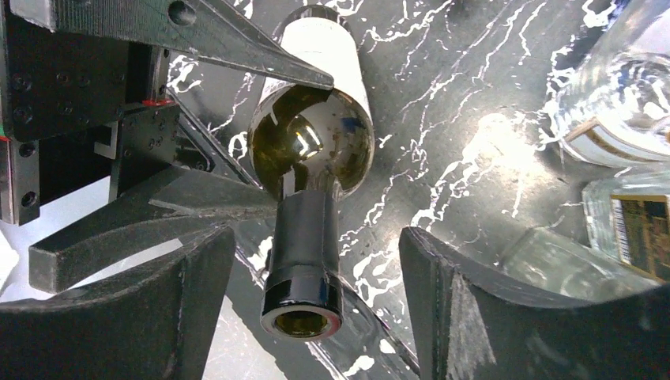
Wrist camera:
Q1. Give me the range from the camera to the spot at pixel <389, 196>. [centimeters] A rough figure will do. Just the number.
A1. 34

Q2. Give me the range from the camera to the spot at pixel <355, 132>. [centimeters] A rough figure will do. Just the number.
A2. 18

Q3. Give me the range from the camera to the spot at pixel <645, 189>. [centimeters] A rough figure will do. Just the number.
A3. 17

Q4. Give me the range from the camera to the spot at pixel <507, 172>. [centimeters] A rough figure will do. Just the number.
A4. 30

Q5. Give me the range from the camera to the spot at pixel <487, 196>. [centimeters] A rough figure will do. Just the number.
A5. 30

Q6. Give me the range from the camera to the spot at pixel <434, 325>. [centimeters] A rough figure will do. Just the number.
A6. 10

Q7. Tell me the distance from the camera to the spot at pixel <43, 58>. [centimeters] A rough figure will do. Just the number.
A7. 10

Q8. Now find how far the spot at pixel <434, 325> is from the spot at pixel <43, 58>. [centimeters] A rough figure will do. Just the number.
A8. 14

